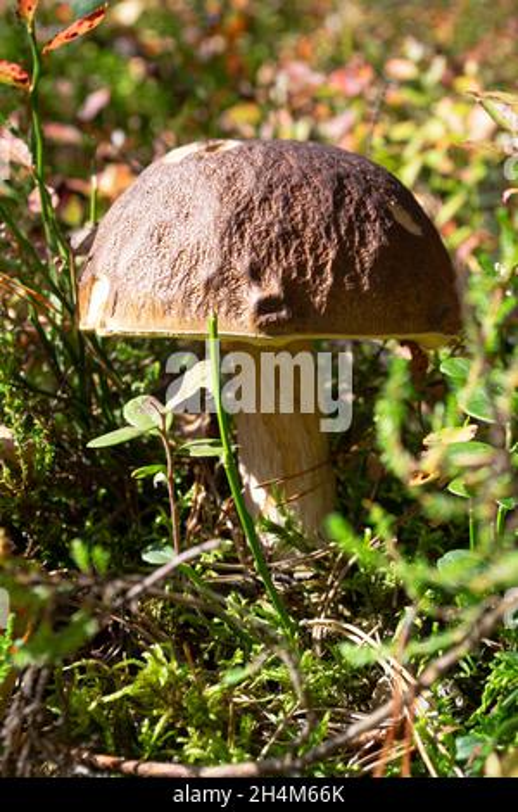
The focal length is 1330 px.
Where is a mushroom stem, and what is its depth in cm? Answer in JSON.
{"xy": [285, 462], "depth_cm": 44.6}
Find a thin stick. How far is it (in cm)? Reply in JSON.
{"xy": [237, 486], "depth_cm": 35.0}
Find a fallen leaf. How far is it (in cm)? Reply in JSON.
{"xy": [451, 436], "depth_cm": 36.3}
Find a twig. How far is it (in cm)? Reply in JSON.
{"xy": [171, 567], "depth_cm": 29.9}
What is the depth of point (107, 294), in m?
0.396
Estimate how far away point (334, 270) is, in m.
0.384
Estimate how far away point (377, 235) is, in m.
0.396
